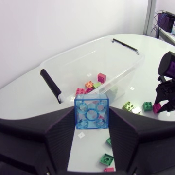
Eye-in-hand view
distance camera point (8,36)
Give it in millimetres.
385 mm

Now determine: point (127,91) or the blue brick @ (91,111), which is farther from the camera?
point (127,91)

Please tell me the depth of point (65,70) as seen from the camera. Give it in millimetres.
362 mm

How far apart are point (14,93) and the blue brick @ (91,111) in real space, point to point (millimetres)?
513 mm

camera to point (14,93) distance pls
Give it in millimetres.
460 mm

distance from camera to point (36,38) (millimetres)?
500 mm

